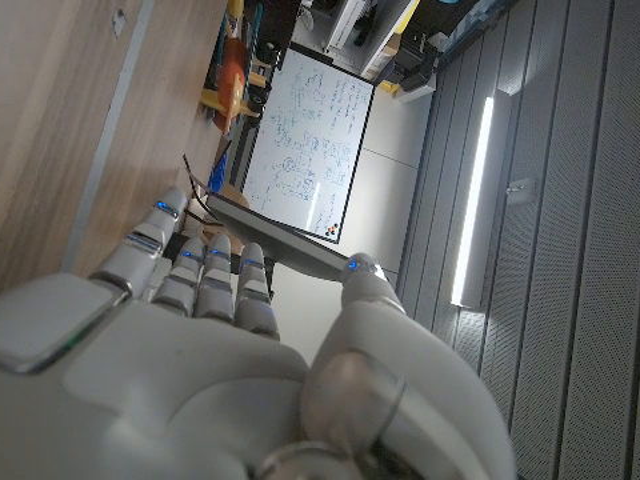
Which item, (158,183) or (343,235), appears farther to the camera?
(343,235)

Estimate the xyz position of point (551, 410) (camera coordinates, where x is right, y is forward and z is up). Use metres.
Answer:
(0.932, 1.361, -0.649)

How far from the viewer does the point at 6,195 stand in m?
0.123

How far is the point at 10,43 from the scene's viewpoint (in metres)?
0.109

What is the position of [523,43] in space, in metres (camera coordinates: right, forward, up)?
(1.230, 2.073, 1.122)

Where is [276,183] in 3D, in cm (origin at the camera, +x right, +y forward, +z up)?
(-32.0, 209.0, 37.3)

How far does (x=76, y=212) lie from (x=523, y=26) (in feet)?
8.841

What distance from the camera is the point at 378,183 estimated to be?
2.620 m

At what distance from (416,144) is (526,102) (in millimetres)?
901

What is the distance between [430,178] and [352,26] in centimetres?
123.3

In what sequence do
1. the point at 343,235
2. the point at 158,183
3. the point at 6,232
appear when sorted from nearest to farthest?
the point at 6,232
the point at 158,183
the point at 343,235

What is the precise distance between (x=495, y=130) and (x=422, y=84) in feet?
2.571

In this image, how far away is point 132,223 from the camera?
306 millimetres

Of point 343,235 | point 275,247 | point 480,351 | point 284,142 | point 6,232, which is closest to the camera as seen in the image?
point 6,232

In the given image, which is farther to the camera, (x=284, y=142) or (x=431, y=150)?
(x=431, y=150)

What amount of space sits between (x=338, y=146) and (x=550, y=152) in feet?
3.883

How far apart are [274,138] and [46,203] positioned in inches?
80.92

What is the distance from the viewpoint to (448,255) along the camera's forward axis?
7.099ft

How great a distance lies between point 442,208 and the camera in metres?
2.349

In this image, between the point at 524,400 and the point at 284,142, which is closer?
the point at 524,400

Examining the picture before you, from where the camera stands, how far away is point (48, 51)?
0.131m

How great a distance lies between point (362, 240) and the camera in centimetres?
254.1

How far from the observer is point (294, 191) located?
2.131 m
